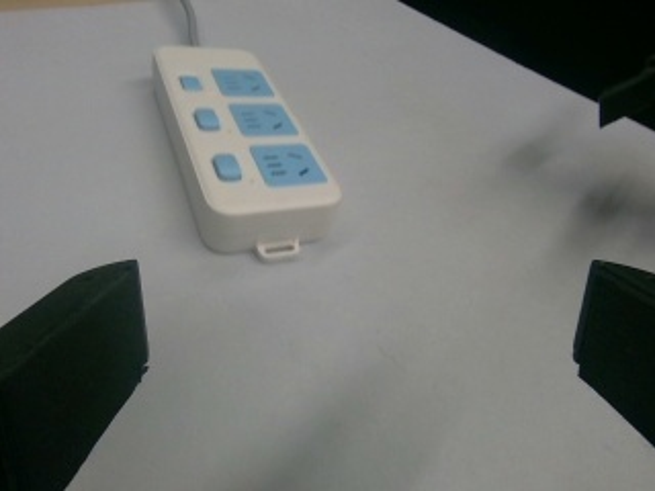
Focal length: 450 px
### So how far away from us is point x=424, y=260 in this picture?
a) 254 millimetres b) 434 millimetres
a

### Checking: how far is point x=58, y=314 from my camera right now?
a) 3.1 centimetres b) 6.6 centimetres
b

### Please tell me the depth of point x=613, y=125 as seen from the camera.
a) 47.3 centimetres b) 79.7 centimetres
a

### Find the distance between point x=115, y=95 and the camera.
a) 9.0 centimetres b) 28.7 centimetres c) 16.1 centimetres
b

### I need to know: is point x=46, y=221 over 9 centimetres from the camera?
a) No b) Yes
b

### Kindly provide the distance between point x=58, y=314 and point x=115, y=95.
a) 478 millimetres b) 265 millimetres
b

